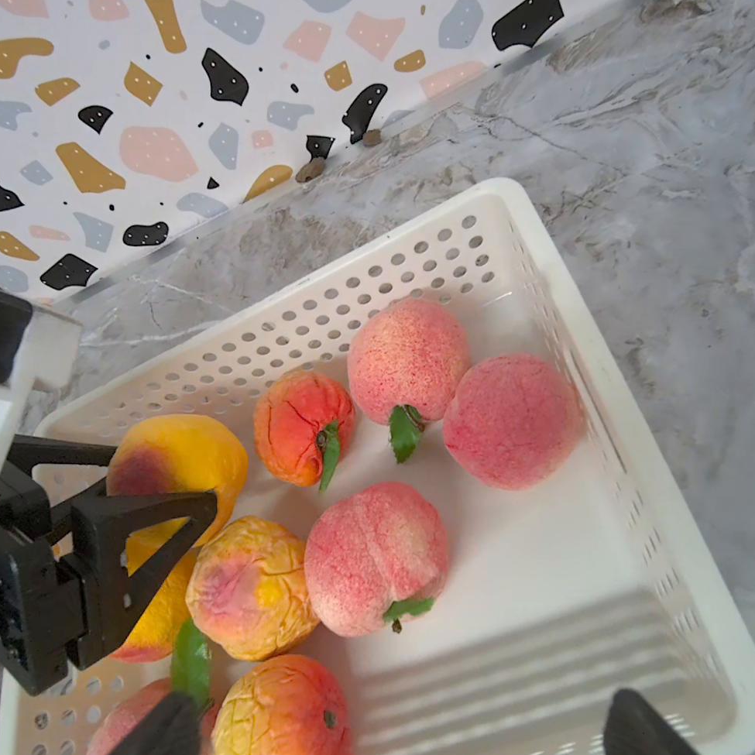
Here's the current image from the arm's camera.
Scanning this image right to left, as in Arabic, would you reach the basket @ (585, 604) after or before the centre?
before
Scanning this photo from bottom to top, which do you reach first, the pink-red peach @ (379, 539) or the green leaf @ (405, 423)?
the pink-red peach
